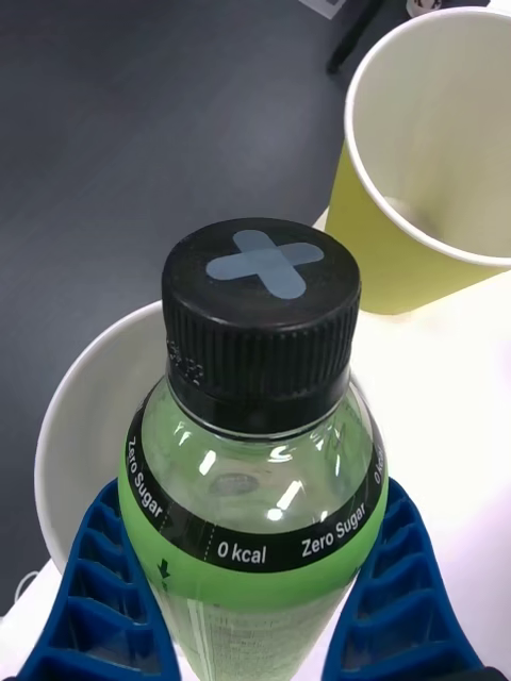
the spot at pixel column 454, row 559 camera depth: 17.9 inches
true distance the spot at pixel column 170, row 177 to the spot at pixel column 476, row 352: 46.3 inches
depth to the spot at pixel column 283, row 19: 59.3 inches
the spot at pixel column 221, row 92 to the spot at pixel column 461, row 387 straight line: 54.1 inches
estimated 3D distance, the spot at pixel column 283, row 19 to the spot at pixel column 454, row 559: 69.5 inches
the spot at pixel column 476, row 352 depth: 19.8 inches
